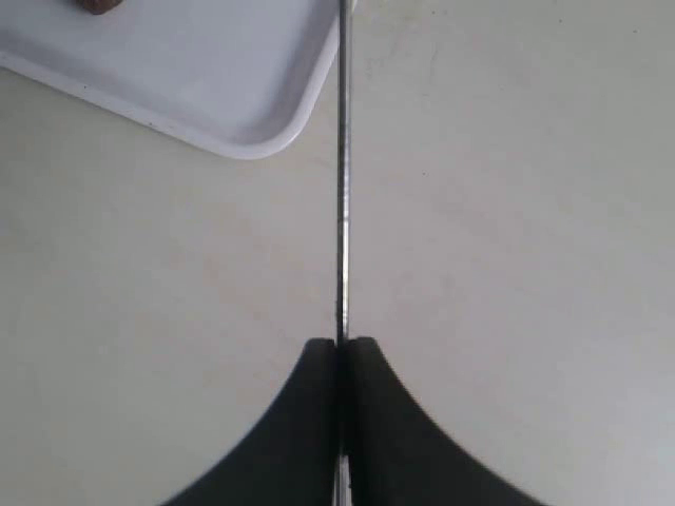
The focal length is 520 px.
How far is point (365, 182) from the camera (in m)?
0.250
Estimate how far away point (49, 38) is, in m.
0.238
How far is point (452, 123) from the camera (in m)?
0.257
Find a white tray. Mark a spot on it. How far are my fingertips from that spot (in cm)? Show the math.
Where the fingertips would meet: pixel (342, 378), depth ≈ 12.0 cm
White tray: pixel (224, 76), depth ≈ 24.5 cm
Forward = object depth - fingertip depth = 24.5 - 12.0 = 12.5 cm
Right of the fingertips ≈ -5.4 cm
Down from the fingertips ≈ -10.7 cm
Total distance = √(forward² + right² + down²) = √(12.5² + (-5.4)² + (-10.7)²) = 17.3 cm
